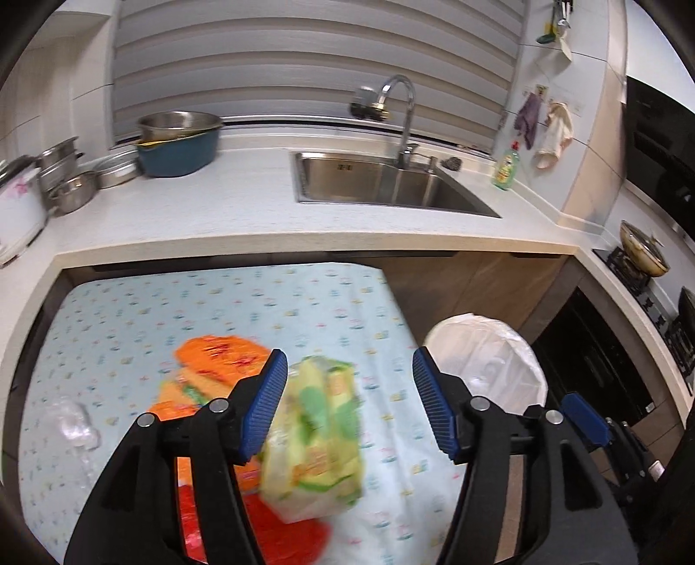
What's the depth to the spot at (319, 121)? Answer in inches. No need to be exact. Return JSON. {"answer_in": 34}
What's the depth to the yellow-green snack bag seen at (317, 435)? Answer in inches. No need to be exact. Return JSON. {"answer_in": 7}
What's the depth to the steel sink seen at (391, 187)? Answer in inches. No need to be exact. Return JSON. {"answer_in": 37}
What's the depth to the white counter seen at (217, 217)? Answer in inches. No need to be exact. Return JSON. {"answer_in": 18}
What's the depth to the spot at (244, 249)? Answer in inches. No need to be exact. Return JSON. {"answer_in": 17}
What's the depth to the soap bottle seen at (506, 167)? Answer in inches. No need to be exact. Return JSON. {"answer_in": 35}
